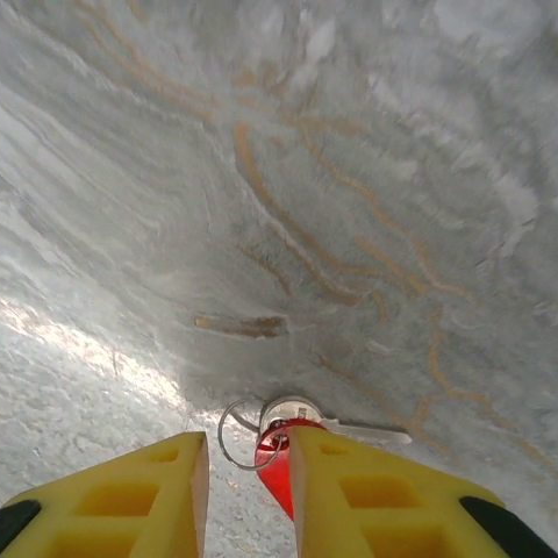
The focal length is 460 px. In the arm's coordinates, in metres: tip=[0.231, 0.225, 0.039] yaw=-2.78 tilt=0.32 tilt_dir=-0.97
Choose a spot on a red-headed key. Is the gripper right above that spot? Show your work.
Red-headed key: at (276, 467)
Where the gripper would land: (257, 398)
Gap right in the image ≈ 0.005 m
Gap up in the image ≈ -0.019 m
Image right, in the arm's axes = (cos(yaw), sin(yaw)) = (cos(-2.78), sin(-2.78)) = (-0.935, -0.354)
Image up, in the arm's axes = (-sin(yaw), cos(yaw)) = (0.354, -0.935)
Move = gap right · image right + gap up · image up = 0.005 · (-0.935, -0.354) + (-0.019) · (0.354, -0.935) = (-0.011, 0.016) m
Goal = tip + move = (0.231, 0.225) + (-0.011, 0.016) = (0.220, 0.241) m
Length of the move = √((-0.011)² + 0.016²) = 0.019 m
Lined up (within 0.02 m)? 0.019 < 0.02, so yes
